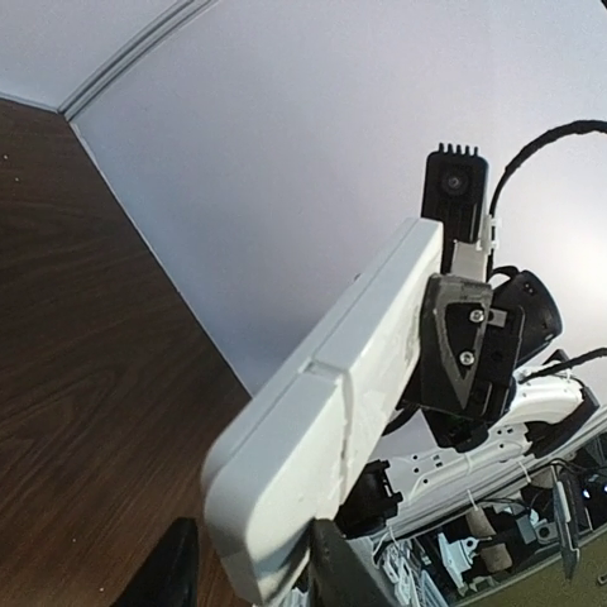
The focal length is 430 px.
range to the remote at pixel (339, 405) from gripper tips - 3.9 centimetres
